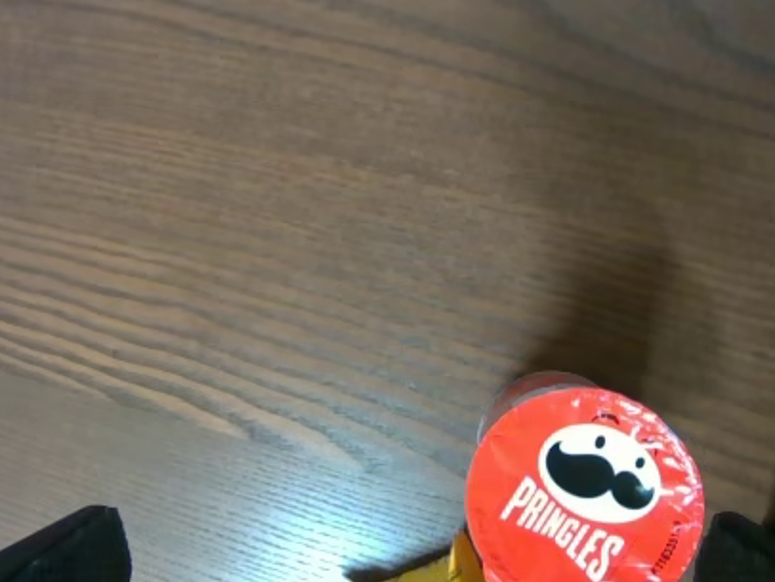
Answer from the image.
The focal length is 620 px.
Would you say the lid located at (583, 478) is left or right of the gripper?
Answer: right
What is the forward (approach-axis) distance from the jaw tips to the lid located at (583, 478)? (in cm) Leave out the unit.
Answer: 7.9
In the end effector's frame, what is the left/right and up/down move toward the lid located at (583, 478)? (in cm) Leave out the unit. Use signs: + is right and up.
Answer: [5.5, -5.4]
